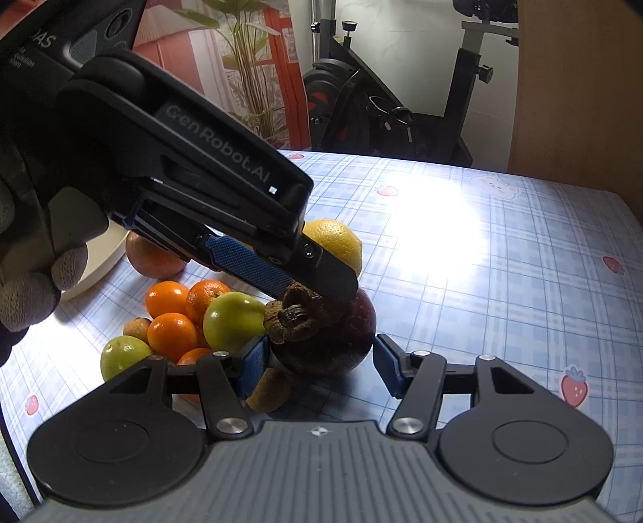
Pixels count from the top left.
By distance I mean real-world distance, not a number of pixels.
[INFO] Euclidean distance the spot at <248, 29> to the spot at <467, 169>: 36.4 inches.
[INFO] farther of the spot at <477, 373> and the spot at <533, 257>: The spot at <533, 257>.
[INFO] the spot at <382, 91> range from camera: 35.0 inches.
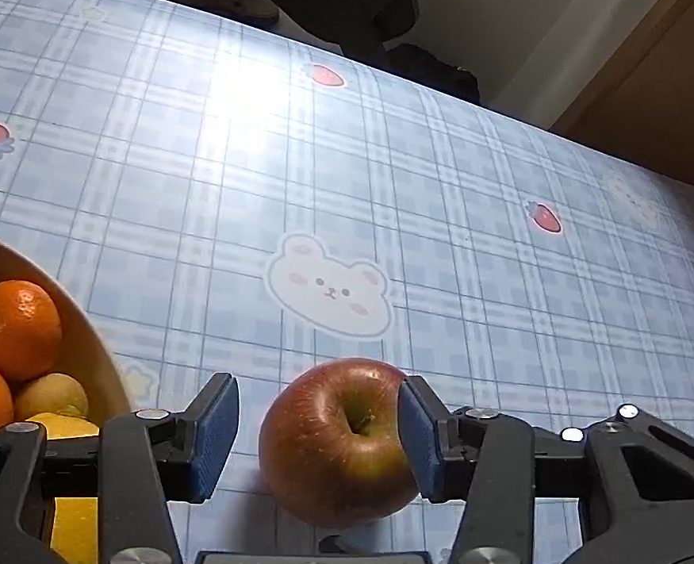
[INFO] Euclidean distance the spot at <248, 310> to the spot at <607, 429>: 7.4 inches.
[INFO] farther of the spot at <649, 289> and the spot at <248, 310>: The spot at <649, 289>.
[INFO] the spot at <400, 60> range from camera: 45.7 inches.
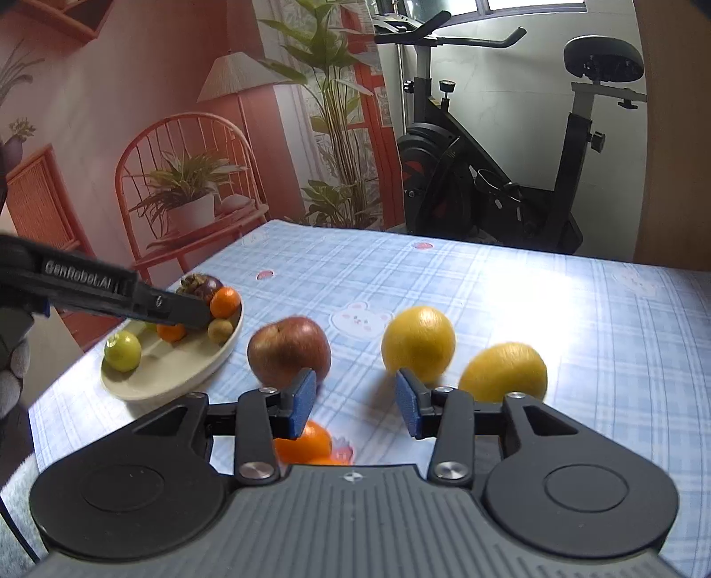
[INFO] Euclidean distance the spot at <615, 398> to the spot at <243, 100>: 39.2 inches.
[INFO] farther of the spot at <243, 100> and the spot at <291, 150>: The spot at <291, 150>.
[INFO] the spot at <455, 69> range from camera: 43.5 inches.
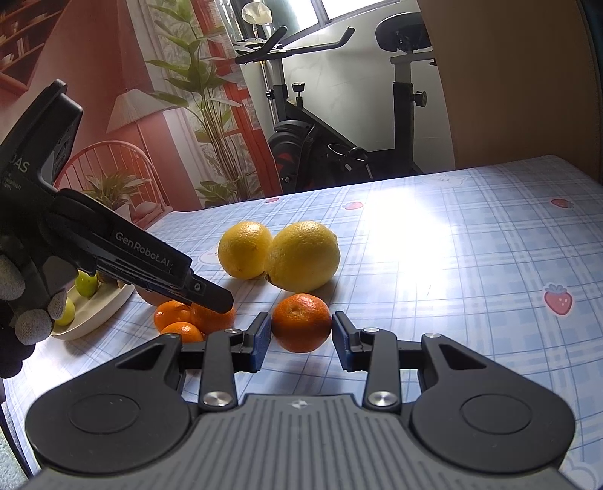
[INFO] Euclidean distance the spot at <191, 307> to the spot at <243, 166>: 39.3 inches.
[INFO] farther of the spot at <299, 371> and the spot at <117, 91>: The spot at <117, 91>.
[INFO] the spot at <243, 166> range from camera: 44.6 inches.
